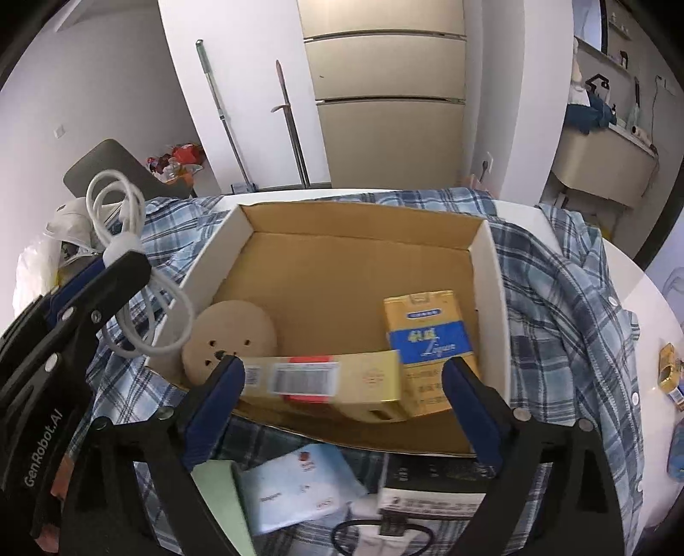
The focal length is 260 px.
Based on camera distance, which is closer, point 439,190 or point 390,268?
point 390,268

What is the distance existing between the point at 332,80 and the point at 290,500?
3.269ft

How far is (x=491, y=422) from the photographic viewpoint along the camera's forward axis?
6.5cm

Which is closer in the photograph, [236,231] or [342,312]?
[342,312]

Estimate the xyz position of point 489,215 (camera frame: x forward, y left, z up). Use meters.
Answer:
(0.264, -0.173, 0.082)

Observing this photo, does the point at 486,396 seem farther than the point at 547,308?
No

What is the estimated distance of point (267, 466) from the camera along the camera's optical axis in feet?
0.388

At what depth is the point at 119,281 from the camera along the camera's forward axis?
0.084 m

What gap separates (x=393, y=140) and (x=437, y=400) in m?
0.938

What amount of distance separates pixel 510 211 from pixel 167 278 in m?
0.357

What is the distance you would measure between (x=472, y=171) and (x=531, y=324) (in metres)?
1.498

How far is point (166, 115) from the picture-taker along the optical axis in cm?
206.8

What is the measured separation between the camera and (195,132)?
258.6 centimetres

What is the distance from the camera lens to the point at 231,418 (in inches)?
6.45

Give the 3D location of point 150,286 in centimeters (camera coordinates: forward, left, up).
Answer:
(10.8, 9.6, 0.0)

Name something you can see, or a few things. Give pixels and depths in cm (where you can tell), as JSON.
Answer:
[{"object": "long gold carton", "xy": [342, 381], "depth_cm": 10.7}, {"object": "cardboard box", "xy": [492, 300], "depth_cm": 16.6}, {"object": "counter", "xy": [658, 317]}, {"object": "gold-and-blue pack", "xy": [428, 338], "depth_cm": 16.7}]

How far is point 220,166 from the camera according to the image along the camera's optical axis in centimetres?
154.5

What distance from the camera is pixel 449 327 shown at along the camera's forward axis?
0.557 ft
